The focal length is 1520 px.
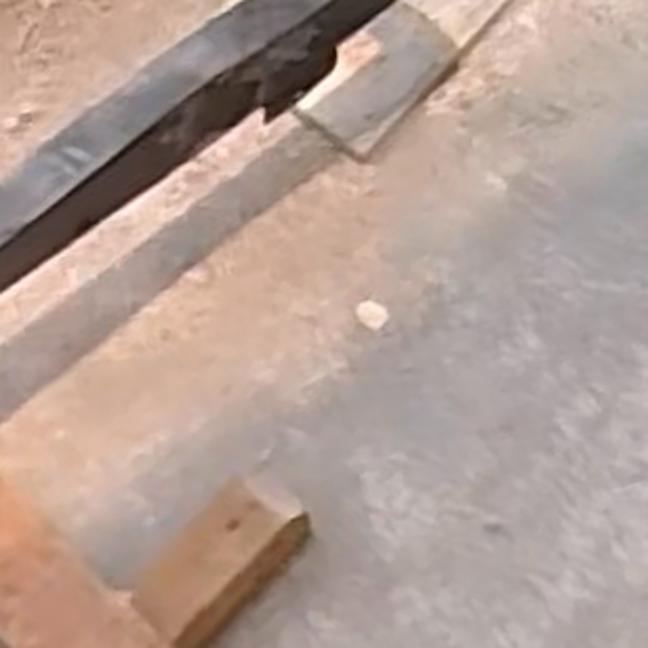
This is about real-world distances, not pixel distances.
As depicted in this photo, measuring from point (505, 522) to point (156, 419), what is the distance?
0.666 ft

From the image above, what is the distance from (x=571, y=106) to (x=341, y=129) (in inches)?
5.68

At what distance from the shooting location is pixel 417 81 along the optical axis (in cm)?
94.0

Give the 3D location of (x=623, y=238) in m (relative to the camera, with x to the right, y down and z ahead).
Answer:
(0.177, -0.051, 0.903)

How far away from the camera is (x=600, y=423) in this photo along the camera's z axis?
33.95 inches

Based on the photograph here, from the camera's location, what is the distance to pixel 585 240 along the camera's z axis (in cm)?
90.4

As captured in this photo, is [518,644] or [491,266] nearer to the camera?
[518,644]

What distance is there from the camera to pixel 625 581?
2.711ft

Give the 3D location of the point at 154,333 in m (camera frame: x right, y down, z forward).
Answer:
(-0.098, 0.005, 0.890)

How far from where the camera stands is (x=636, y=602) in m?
0.822

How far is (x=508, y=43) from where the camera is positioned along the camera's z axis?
955mm

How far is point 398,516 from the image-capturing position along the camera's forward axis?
845mm

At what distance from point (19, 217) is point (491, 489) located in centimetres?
29.9

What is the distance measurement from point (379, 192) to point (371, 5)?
132mm

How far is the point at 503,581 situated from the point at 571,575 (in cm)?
3.6

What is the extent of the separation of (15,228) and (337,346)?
222 mm

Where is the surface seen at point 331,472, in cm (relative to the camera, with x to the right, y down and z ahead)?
(0.4, 8.1, 85.3)

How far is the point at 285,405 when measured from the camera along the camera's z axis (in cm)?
87.3

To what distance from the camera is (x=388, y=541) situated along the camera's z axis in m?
0.839
